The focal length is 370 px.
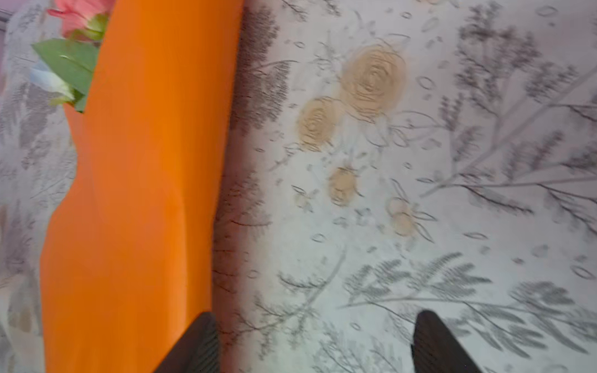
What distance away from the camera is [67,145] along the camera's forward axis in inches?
17.69

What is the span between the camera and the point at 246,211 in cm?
25.2

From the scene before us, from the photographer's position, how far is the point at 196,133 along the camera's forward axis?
0.719 feet

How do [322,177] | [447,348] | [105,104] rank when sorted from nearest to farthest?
[447,348]
[322,177]
[105,104]

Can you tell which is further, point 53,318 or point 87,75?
point 53,318

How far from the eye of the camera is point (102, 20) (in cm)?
26.2

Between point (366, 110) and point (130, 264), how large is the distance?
0.574ft

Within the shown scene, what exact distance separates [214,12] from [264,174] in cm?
10.1

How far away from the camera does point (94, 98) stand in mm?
270

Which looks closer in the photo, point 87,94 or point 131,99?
point 131,99

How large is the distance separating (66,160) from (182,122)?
1.003 ft

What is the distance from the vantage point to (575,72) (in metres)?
0.137

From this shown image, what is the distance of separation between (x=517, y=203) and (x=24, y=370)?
0.535 m

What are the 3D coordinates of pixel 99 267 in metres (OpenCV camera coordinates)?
(-0.142, 0.052, 0.288)

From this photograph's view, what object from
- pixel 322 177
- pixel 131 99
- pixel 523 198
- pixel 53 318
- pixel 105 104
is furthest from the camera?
pixel 53 318

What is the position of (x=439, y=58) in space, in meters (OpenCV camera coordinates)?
(0.069, -0.058, 0.171)

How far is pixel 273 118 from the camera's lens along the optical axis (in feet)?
0.788

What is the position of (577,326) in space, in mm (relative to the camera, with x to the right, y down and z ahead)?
(101, 46, 140)

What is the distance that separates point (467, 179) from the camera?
16.4cm

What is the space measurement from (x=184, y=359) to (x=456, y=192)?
0.424 feet

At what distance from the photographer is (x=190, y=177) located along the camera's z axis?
217 mm

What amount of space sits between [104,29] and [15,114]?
442mm

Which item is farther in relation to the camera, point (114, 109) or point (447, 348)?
point (114, 109)
